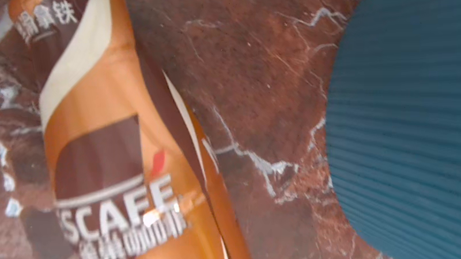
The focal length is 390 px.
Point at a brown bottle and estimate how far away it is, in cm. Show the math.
Pixel: (148, 223)
Opposite edges: (48, 161), (189, 111)
Apparent size = √((189 − 48)² + (161 − 111)²) = 150 px
Real size ≈ 4.7 cm
Distance from the camera = focal length × real size ÷ apparent size = 390 × 4.7 ÷ 150 = 12.2 cm
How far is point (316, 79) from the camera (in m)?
0.225
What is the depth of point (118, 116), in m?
0.119
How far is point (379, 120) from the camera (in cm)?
19.8
